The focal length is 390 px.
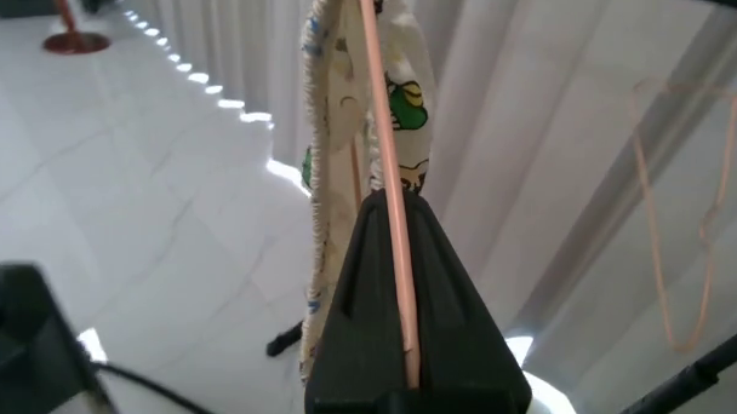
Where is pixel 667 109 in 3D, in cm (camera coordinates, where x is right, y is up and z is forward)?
(55.1, 18.0, 73.0)

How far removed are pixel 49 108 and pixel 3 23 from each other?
1326 mm

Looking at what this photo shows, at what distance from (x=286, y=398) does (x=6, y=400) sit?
2.791ft

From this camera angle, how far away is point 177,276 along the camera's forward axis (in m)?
1.358

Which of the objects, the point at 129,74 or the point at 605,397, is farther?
the point at 129,74

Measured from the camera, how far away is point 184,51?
2305 millimetres

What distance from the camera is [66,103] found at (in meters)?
2.036

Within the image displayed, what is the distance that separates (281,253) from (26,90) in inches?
73.54

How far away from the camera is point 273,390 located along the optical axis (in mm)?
1118

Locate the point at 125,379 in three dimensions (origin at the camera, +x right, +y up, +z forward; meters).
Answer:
(-0.693, -0.493, 1.077)

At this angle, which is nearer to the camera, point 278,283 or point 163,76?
point 278,283

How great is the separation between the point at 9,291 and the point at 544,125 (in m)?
0.973

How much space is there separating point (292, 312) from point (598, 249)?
924 millimetres

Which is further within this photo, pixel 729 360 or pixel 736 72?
pixel 736 72

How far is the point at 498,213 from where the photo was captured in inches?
42.23

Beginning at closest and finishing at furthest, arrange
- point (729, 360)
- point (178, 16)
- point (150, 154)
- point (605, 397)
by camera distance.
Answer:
point (729, 360), point (605, 397), point (150, 154), point (178, 16)

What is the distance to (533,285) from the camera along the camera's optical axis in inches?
41.84

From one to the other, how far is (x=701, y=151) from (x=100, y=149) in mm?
2171

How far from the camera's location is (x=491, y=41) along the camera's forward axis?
3.083 feet

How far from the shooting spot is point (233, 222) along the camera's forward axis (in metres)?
1.581

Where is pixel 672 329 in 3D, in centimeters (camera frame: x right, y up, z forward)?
(63.6, -25.9, 82.6)

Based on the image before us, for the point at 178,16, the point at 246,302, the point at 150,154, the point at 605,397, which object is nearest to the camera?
the point at 605,397

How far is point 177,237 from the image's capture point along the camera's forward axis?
1.489 metres
